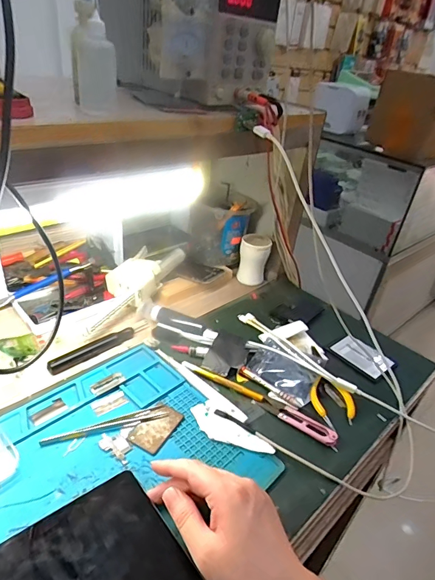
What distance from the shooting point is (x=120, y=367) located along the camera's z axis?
1.642 ft

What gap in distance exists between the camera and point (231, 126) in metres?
0.470

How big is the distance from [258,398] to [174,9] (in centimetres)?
43.6

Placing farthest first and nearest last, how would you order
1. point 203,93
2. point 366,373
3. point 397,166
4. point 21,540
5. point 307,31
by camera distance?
point 307,31
point 397,166
point 366,373
point 203,93
point 21,540

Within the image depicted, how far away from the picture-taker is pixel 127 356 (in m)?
0.521

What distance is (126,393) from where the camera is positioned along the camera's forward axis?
46.8cm

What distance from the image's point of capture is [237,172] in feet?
2.486

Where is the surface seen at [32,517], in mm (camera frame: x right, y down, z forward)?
(-163, 200, 344)

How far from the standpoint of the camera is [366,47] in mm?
2286

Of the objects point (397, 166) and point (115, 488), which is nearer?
point (115, 488)

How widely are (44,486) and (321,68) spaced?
2335 mm

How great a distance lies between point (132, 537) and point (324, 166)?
198.2 centimetres

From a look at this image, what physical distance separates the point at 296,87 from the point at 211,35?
5.915 feet

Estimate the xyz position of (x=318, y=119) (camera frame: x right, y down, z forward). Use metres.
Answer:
(0.154, -0.260, 0.595)

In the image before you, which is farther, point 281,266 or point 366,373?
point 281,266

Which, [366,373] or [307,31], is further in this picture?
[307,31]

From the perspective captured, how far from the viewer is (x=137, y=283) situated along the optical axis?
59.3 centimetres

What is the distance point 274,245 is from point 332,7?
191.8cm

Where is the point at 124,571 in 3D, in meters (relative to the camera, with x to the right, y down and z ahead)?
(-0.074, 0.223, 0.309)

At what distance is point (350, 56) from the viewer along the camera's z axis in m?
2.202

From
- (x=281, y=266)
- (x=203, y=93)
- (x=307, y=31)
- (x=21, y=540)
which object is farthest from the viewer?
(x=307, y=31)

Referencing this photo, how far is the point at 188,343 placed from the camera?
55.5cm

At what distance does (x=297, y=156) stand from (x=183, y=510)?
19.72 inches
